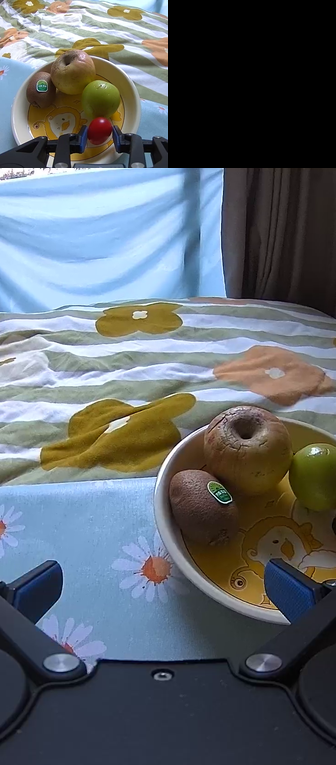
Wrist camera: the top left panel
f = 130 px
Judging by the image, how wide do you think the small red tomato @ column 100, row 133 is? ~0.024 meters.
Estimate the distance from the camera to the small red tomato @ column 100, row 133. ~0.128 meters.
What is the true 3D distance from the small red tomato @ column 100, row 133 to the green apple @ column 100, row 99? ~0.050 meters.
